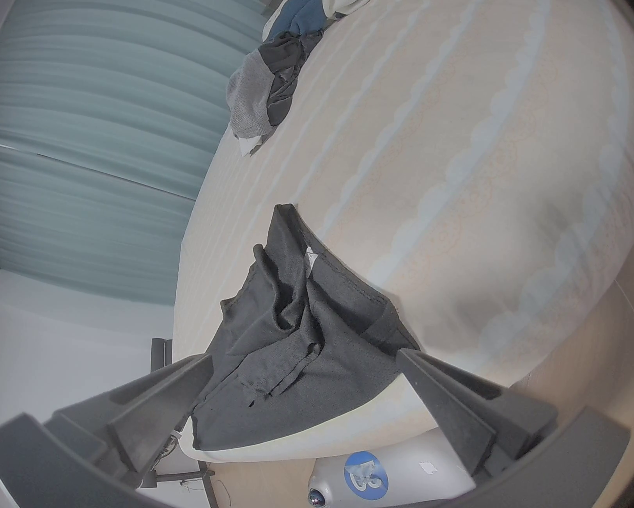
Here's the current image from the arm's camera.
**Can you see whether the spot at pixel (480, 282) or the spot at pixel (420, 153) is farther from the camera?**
The spot at pixel (420, 153).

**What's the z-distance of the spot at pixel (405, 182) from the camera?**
0.136 m.

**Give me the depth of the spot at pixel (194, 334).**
0.517 m.

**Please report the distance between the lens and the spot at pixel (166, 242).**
1.667 m.

